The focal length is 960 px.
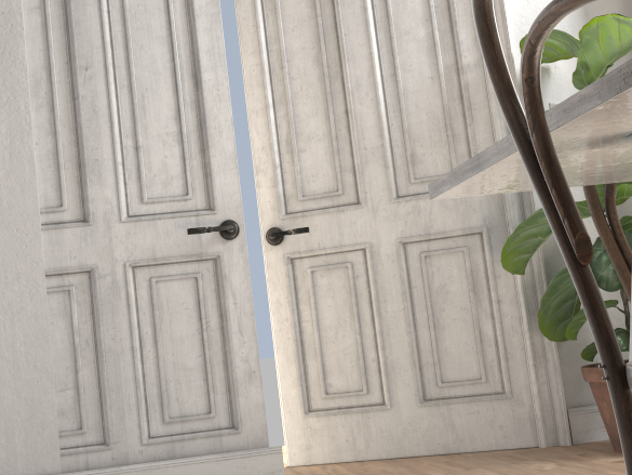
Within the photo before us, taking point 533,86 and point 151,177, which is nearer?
point 533,86

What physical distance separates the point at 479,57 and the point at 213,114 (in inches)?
45.1

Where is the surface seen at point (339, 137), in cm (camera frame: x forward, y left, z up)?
(417, -10, 43)

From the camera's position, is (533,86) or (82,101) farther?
(82,101)

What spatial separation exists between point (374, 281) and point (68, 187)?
4.34 feet

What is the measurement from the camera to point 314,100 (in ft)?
13.8

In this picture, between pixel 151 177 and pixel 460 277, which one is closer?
pixel 151 177

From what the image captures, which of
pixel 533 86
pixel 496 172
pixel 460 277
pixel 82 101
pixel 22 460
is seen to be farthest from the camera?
pixel 460 277

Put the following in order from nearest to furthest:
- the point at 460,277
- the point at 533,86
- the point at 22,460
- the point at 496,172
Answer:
1. the point at 533,86
2. the point at 496,172
3. the point at 22,460
4. the point at 460,277

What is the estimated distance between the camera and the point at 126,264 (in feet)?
12.1

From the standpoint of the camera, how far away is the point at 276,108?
13.9 ft

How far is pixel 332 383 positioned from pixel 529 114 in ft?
10.1

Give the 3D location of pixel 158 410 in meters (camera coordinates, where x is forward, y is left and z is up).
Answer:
(3.65, 0.61, -0.66)

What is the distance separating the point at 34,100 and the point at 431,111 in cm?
164

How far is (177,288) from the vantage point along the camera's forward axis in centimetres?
373

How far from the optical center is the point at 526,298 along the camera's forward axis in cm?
392

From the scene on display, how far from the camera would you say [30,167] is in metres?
3.64

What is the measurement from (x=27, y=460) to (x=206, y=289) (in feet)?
3.03

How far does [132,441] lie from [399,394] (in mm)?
1123

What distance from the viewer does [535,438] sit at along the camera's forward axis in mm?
3879

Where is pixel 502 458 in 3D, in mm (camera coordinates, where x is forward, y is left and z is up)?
(3682, -705, -834)

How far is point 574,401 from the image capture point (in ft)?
12.8

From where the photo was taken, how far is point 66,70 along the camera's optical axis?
3.75 metres
